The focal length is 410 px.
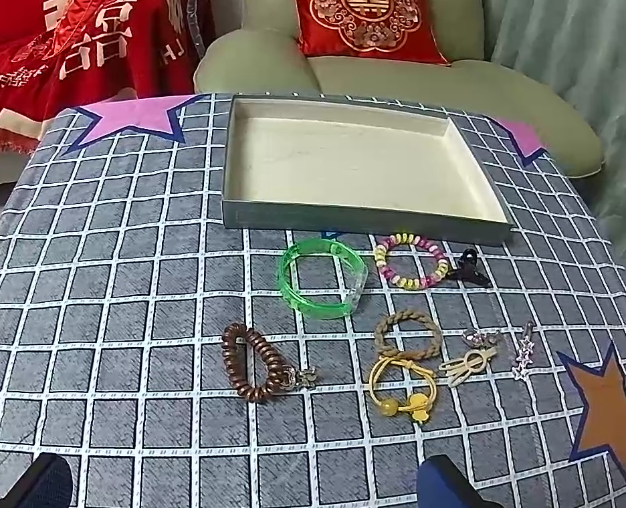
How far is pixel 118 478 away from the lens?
220 mm

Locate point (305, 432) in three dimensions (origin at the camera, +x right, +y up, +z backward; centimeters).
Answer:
(-0.3, -12.1, -26.5)

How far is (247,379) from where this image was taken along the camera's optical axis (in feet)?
0.93

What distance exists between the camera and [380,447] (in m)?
0.27

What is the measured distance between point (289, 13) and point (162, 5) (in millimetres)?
408

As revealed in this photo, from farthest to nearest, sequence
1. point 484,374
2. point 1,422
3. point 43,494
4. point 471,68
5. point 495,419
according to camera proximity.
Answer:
point 471,68, point 484,374, point 495,419, point 1,422, point 43,494

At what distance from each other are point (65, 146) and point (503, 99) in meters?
1.01

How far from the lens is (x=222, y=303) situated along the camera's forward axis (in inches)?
12.85

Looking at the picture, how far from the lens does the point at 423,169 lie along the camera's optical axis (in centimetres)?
49.4

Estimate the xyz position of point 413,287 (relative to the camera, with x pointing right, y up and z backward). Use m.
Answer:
(0.091, -0.027, -0.366)

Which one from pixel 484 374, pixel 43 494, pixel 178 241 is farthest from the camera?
pixel 178 241

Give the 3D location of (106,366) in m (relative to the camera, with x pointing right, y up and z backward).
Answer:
(-0.154, -0.081, -0.273)

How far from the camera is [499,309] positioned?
36.8 cm

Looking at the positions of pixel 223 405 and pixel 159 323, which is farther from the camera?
pixel 159 323

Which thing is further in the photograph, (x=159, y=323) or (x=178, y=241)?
(x=178, y=241)

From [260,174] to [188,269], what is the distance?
0.480 ft

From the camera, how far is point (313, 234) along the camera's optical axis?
0.39 metres

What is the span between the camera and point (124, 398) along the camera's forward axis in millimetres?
259

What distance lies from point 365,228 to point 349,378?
0.516 ft

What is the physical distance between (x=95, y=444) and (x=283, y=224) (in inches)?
9.87

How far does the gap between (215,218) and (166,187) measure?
74 mm

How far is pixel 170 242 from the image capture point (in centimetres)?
36.3
